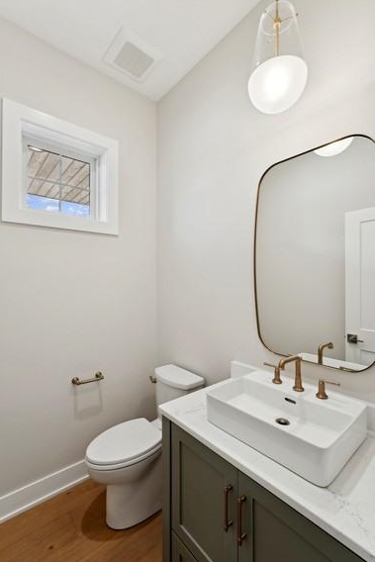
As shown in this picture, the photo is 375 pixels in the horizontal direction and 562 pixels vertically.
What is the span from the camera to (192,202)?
72.3 inches

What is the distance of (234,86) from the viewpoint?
1544mm

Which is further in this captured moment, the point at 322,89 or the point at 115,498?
the point at 115,498

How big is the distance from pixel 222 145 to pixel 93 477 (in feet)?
6.64

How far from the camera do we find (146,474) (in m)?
1.50

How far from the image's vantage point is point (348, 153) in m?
1.06

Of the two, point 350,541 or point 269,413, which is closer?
point 350,541

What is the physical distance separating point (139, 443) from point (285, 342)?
3.28ft

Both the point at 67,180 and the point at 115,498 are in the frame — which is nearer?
the point at 115,498

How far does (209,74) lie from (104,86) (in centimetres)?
79

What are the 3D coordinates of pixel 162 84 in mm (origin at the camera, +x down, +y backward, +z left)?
(-1524, -1974, 192)

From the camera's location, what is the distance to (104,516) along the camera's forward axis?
1.53 metres

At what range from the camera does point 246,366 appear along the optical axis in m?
1.44

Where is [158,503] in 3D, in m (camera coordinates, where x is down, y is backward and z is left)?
(1.34, -1.58, 0.17)

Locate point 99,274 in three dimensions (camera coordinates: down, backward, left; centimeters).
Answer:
(-5, -188, 64)

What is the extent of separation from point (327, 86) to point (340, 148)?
306mm

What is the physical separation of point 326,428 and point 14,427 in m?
1.67

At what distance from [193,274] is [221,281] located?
0.27m

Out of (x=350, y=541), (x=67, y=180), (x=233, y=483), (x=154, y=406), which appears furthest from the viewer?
(x=154, y=406)

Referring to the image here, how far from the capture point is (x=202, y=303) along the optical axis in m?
1.77

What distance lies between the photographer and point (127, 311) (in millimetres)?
2034

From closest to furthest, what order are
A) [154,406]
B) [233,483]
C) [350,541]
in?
[350,541] < [233,483] < [154,406]

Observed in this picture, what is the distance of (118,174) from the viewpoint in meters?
1.96
